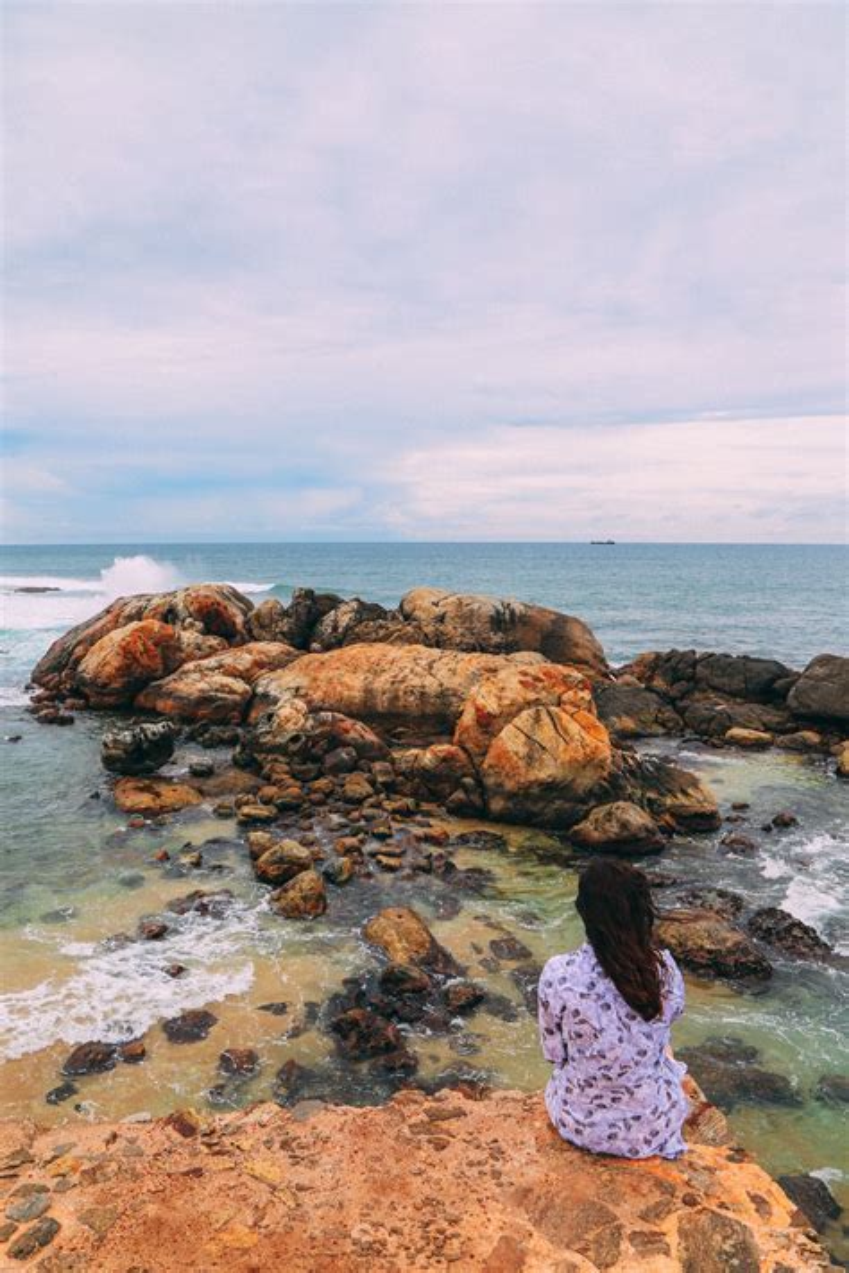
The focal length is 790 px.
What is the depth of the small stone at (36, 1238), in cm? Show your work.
Opposite edges: (9, 1258), (57, 1220)
Real span ≈ 36.9 cm
Apparent span = √((57 - 9)² + (1258 - 1220)²) = 61 px
Distance = focal length × real span / apparent span = 790 × 36.9 / 61 = 477.9 cm
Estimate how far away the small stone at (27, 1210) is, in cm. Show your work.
Opposite edges: (4, 1212), (50, 1204)
Real span ≈ 30.5 cm
Apparent span = √((50 - 4)² + (1212 - 1204)²) = 47 px
Distance = focal length × real span / apparent span = 790 × 30.5 / 47 = 512.7 cm
